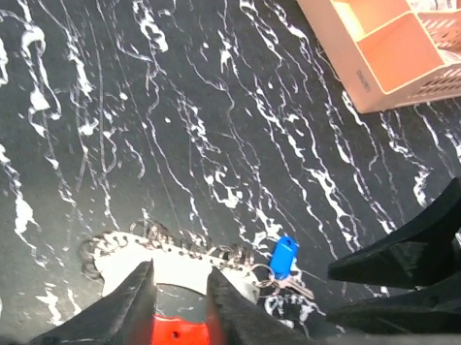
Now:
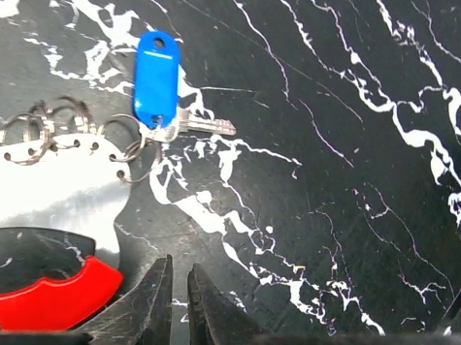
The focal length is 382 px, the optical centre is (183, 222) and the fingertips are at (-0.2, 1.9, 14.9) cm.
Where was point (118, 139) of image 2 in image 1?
[259, 276]
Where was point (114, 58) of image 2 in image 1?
[266, 241]
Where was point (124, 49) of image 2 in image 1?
[272, 239]
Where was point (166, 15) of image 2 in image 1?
[294, 232]
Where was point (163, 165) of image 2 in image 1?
[273, 298]
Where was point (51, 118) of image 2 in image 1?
[235, 253]
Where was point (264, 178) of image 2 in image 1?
[322, 330]
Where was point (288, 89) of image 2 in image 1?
[345, 290]
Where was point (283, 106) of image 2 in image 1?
[340, 296]
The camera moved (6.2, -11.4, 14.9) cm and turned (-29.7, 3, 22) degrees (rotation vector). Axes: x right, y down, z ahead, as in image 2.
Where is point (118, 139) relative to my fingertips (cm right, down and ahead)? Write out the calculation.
In image 1: (259, 276)
Lens distortion: small
Without the rotation = (259, 276) rotated by (29.7, -3, -22) degrees = (219, 44)
Shift in x = 219 - 118 = 101 px
Pixels from centre = 219 - 183 = 36 px
Depth = (focal length * move right - pixels from centre * move ahead) / shift = (382 * 6.2 - 36 * 14.9) / 101 = (2368.4 - 536.4) / 101 = 1832 / 101 = 18.1 cm
Right of the camera = (x - centre x) * depth / focal length = (118 - 183) * 18.1 / 382 = -3.1 cm
Down from the camera = (y - centre y) * depth / focal length = (139 - 222) * 18.1 / 382 = -3.9 cm
Offset = (right, down, depth) - fingertips = (-3.1, -3.9, 18.1) - (-0.2, 1.9, 14.9) = (-2.9, -5.8, 3.2) cm
Between the fingers? no
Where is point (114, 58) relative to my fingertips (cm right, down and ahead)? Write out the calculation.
In image 1: (266, 241)
Lens distortion: small
Without the rotation = (266, 241) rotated by (29.7, -3, -22) degrees = (215, 0)
Shift in x = 215 - 114 = 101 px
Pixels from centre = 215 - 183 = 32 px
Depth = (focal length * move right - pixels from centre * move ahead) / shift = (382 * 6.2 - 32 * 14.9) / 101 = (2368.4 - 476.8) / 101 = 1891.6 / 101 = 18.7 cm
Right of the camera = (x - centre x) * depth / focal length = (114 - 183) * 18.7 / 382 = -3.4 cm
Down from the camera = (y - centre y) * depth / focal length = (58 - 222) * 18.7 / 382 = -8.0 cm
Offset = (right, down, depth) - fingertips = (-3.4, -8.0, 18.7) - (-0.2, 1.9, 14.9) = (-3.2, -9.9, 3.8) cm
Between the fingers? no
